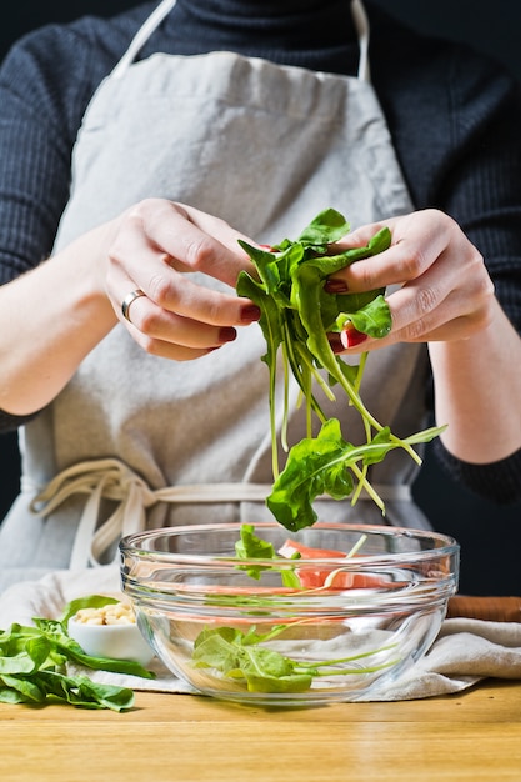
[request] length the clear glass bowl rim please
Give it in centimetres. Number only.
[reply] 23.1
[request] Does the handful of arugula fit in 5 cm of space side to side? Answer yes or no.
[reply] No
[request] Actual length of the glass bowl near (290,605), please. Give it in centimetres. Number only.
[reply] 20.9
[request] Give me the longest visible dimension of the handful of arugula. Give it in centimetres. Number only.
[reply] 20.2
[request] How big is the tomato slice near (324,574) along its longest side? Give it in centimetres. Number only.
[reply] 7.6
